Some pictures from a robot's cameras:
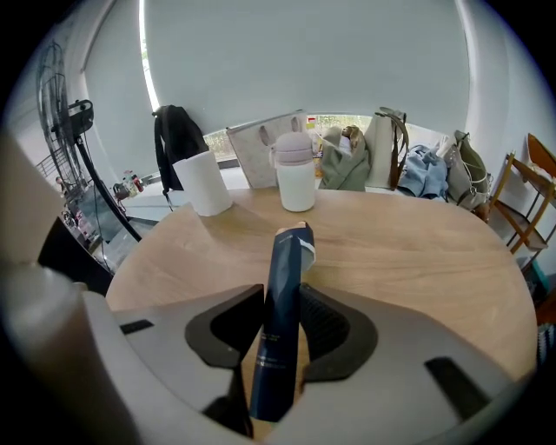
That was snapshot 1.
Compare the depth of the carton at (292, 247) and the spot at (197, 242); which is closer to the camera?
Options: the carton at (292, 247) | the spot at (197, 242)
the carton at (292, 247)
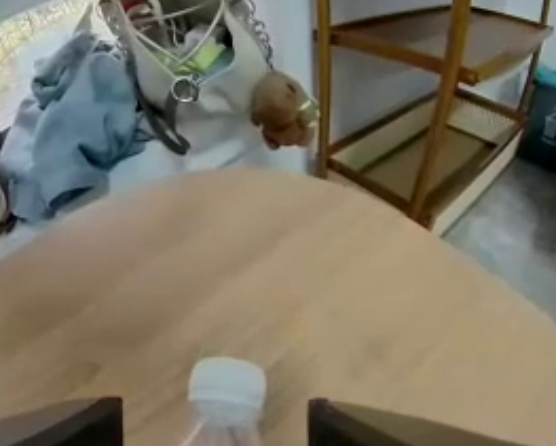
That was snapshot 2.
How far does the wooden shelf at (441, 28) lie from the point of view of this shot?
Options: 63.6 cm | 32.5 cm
63.6 cm
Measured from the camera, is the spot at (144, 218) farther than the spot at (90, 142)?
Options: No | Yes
No
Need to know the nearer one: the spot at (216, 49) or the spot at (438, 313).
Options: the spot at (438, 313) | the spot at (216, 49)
the spot at (438, 313)
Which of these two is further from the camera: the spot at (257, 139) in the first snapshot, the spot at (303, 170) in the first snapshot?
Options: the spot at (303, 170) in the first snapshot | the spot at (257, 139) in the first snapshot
the spot at (257, 139) in the first snapshot
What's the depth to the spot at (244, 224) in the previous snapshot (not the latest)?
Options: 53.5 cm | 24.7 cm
24.7 cm
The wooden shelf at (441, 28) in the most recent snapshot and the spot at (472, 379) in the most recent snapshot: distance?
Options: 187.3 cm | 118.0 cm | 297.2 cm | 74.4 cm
74.4 cm
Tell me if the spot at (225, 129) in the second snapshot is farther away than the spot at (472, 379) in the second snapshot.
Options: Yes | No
Yes
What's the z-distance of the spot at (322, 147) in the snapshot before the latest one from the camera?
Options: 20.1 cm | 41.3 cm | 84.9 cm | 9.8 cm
41.3 cm
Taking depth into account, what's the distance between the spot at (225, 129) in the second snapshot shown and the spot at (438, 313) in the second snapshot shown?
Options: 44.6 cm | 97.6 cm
44.6 cm
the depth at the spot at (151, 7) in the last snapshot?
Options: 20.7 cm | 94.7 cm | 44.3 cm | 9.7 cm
44.3 cm
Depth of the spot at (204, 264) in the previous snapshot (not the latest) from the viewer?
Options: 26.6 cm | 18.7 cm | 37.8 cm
18.7 cm
